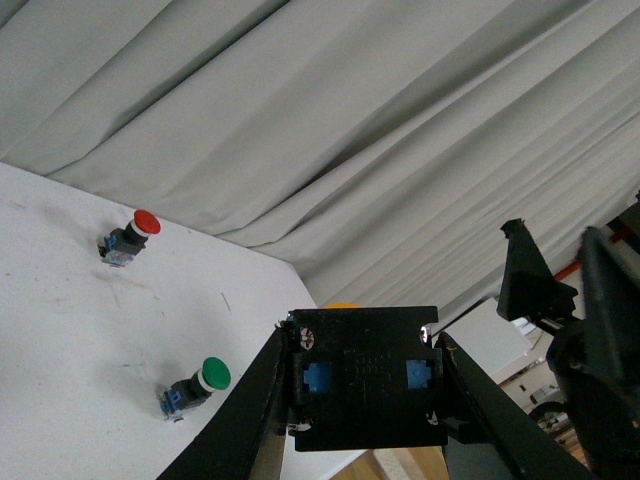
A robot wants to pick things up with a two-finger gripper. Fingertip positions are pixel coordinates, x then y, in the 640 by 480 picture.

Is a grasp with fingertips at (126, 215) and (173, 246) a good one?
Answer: No

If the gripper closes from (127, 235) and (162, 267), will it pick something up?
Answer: No

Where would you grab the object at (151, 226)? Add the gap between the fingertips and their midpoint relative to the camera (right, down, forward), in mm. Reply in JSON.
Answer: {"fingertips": [[115, 218], [151, 250]], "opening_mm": 58, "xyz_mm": [-239, -14, 507]}

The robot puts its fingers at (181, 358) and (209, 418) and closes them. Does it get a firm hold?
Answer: Yes

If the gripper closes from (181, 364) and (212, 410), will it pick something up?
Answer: Yes

